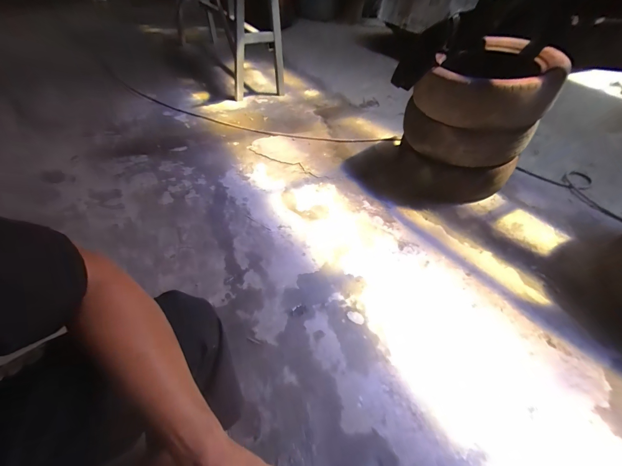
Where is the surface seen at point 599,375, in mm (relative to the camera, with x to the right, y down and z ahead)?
(853, 423, 841)

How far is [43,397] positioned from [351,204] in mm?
1180

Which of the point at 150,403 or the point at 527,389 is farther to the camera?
the point at 527,389

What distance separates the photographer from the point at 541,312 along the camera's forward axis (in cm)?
98.9

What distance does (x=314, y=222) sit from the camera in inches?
49.67

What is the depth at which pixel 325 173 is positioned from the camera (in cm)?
149.7

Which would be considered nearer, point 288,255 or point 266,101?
point 288,255

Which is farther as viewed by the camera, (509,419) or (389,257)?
(389,257)

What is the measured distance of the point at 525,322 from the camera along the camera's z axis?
3.153 ft

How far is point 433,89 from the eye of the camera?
3.666ft

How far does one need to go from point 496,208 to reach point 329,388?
112.8cm

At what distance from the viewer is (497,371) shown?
0.863 m

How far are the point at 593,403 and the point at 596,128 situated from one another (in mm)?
1838

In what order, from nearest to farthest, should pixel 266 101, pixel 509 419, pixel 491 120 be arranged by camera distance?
pixel 509 419
pixel 491 120
pixel 266 101

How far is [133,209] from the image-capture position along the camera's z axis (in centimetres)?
119.7

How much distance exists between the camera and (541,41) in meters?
1.200

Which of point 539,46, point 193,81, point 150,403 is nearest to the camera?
point 150,403

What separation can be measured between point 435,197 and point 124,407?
133.1 centimetres

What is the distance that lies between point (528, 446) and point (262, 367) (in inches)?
28.24

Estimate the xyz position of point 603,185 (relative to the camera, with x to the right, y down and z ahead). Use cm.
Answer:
(142.0, -23.2, 138.2)

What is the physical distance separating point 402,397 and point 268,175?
3.800ft

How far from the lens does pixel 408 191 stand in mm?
1383

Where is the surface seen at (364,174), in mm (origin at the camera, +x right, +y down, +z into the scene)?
(277, -305, 1484)
